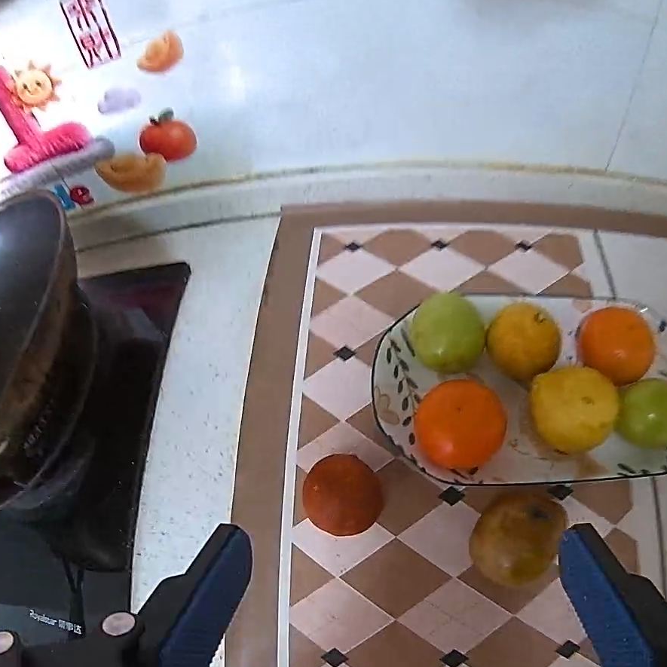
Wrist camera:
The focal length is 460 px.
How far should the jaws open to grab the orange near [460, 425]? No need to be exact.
about 0.06m

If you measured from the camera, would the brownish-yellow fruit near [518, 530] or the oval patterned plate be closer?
the brownish-yellow fruit

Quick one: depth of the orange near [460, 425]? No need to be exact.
about 0.30m

